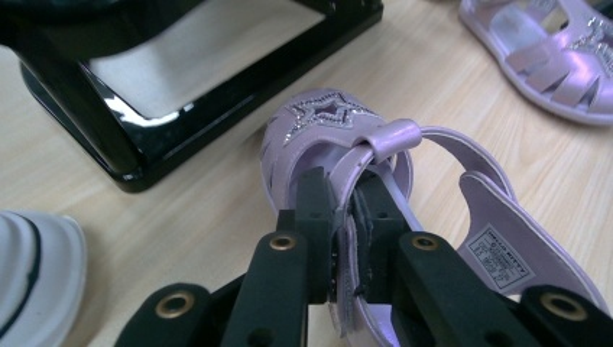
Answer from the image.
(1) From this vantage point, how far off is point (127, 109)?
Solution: 0.202 m.
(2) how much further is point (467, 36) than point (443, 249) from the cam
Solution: 0.216 m.
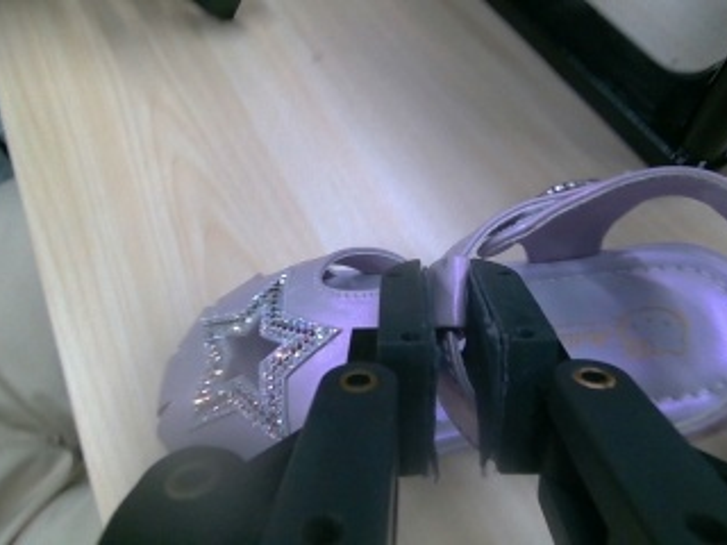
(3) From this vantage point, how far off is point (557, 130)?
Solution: 0.198 m.
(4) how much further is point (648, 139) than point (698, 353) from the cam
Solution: 0.059 m.
